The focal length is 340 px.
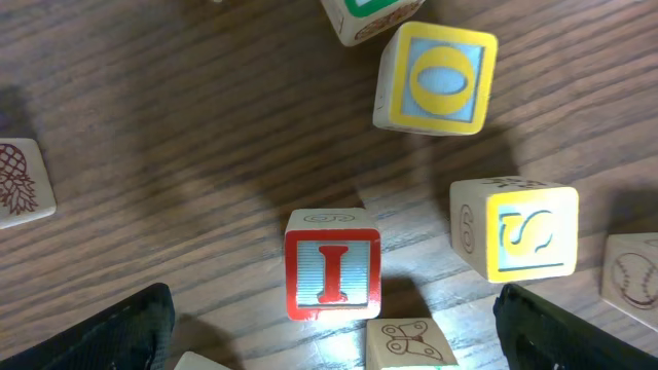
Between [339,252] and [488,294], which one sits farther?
[488,294]

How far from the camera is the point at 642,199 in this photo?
0.452 ft

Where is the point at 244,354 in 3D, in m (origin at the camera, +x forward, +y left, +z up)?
(0.140, 0.037, -0.071)

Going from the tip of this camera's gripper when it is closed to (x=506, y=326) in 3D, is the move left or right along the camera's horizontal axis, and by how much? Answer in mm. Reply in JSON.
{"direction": "right", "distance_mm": 47}

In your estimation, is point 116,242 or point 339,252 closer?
point 339,252

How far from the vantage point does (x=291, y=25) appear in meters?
0.123

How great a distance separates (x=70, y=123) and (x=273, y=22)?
86 millimetres

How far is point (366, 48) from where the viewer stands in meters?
0.125

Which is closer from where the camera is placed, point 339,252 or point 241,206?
point 339,252

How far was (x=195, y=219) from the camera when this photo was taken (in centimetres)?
13.1

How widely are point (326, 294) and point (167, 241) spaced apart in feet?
0.231

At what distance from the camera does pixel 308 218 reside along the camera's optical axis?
116 mm

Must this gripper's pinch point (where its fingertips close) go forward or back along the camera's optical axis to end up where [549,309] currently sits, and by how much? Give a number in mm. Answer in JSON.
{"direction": "back", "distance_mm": 21}

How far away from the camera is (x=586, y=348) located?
0.203ft

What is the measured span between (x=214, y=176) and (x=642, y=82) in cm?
17.2

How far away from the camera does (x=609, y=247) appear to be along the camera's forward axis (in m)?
0.138

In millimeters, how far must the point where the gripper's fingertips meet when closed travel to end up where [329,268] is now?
12

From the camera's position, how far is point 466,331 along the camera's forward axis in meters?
0.143

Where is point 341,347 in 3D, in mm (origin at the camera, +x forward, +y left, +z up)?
(141, -4, -69)

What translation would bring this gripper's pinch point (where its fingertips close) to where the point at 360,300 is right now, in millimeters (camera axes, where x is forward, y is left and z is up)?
(11, -10, -3)

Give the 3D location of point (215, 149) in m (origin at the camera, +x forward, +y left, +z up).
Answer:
(0.128, 0.045, 0.014)

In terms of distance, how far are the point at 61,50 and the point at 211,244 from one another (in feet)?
0.294

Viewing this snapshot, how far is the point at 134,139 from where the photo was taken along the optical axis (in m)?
0.126

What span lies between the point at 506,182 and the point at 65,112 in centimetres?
16.5

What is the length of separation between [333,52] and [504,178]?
0.265 ft
